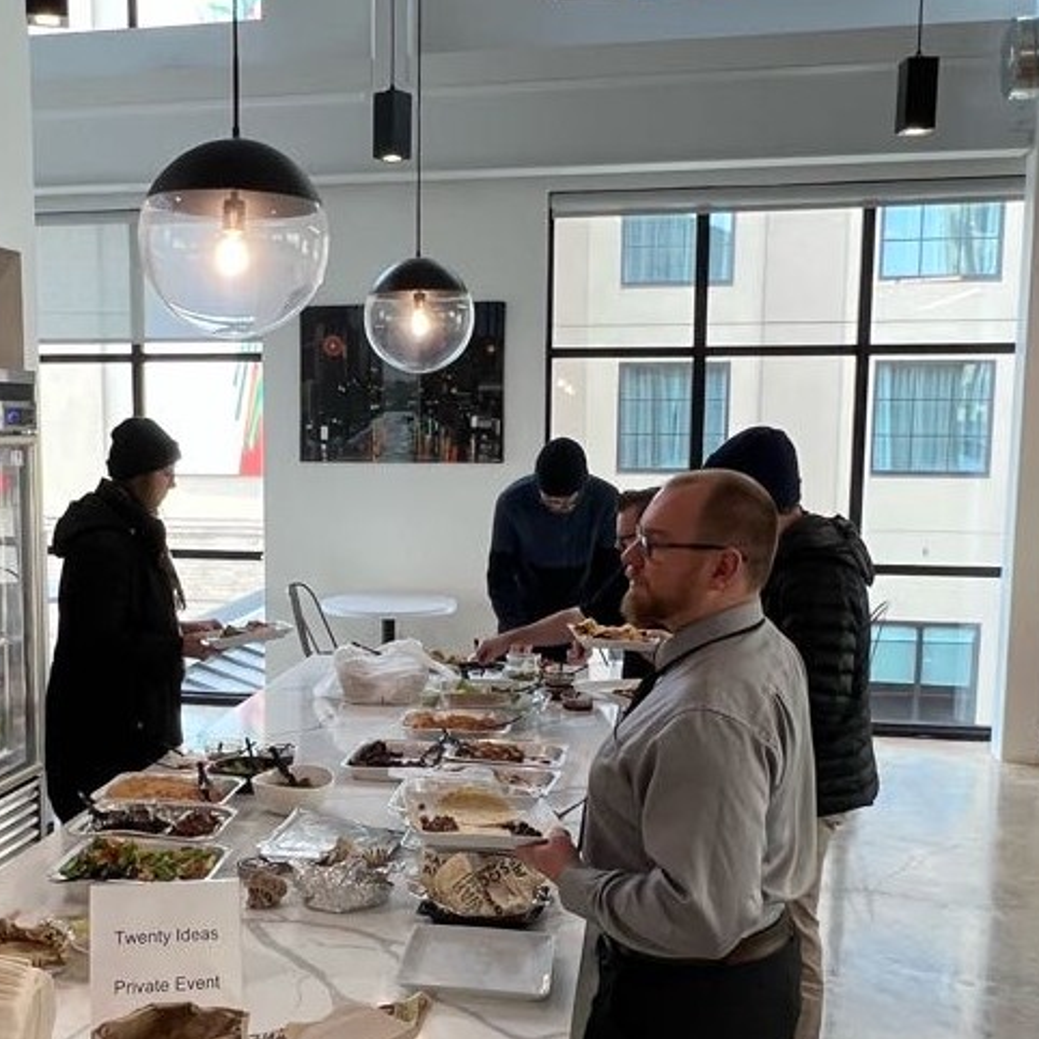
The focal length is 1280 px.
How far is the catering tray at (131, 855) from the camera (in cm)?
229.3
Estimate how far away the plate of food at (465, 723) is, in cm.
338.1
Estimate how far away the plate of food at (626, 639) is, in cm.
363.9
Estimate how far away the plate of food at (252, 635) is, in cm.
366.4
